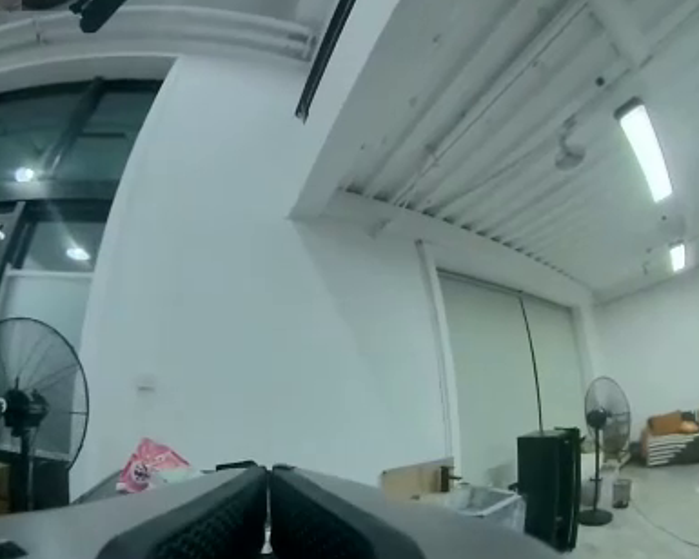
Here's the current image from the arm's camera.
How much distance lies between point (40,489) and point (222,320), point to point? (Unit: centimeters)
159.8 cm or so.
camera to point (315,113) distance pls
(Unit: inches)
Somewhere near 62.7 in.
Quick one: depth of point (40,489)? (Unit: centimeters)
Its depth is about 62.1 cm.
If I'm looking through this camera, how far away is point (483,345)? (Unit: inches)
Looks like 105.2 in.
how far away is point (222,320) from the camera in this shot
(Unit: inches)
Roughly 54.2 in.
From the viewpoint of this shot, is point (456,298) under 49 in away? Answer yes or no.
no
